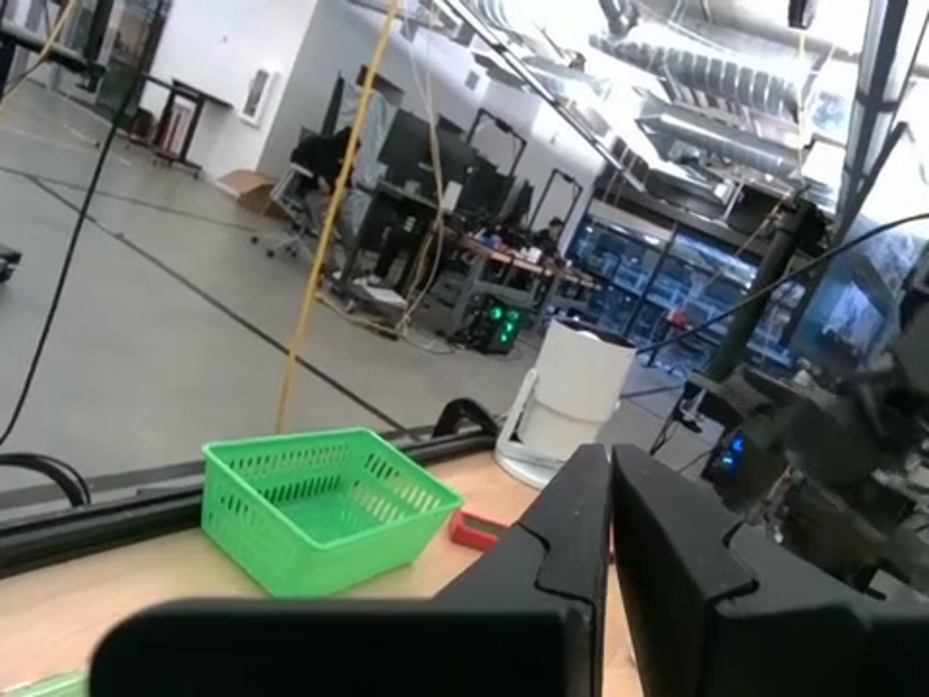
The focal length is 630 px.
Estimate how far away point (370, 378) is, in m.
3.204
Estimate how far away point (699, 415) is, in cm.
125.4
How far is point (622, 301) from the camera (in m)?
4.652
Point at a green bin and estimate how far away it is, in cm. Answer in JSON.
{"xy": [324, 510], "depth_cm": 47.0}
